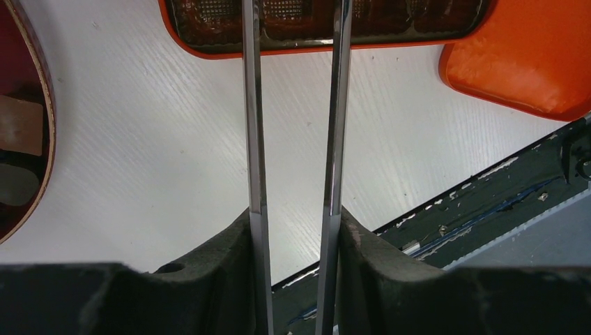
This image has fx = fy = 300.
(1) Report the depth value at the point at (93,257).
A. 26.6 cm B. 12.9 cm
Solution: A
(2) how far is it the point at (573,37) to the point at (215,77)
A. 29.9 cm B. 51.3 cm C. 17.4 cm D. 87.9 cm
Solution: A
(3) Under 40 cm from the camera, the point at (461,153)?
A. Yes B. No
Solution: A
